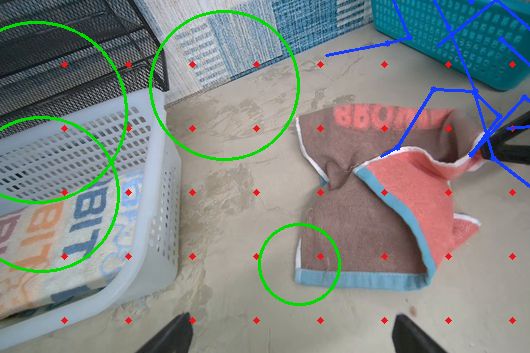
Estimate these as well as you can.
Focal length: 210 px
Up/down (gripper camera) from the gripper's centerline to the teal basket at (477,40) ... up
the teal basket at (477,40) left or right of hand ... right
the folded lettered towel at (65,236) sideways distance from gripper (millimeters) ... left: 270
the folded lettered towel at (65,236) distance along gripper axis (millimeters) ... 144
